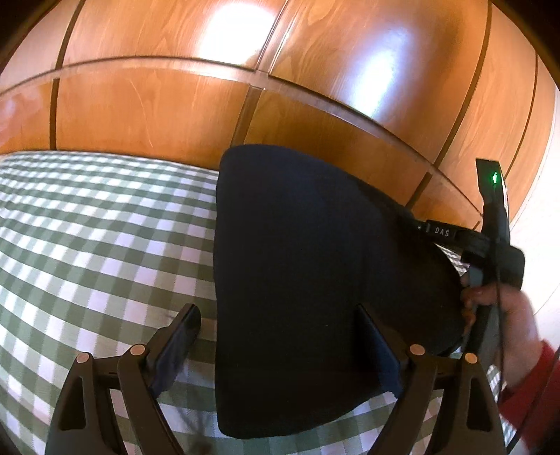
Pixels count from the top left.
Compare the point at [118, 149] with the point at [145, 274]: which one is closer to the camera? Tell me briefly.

Should be the point at [145, 274].

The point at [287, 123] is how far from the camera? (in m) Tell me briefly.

It's 0.290 meters away.

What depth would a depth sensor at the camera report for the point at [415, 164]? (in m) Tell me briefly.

About 0.355 meters from the camera.

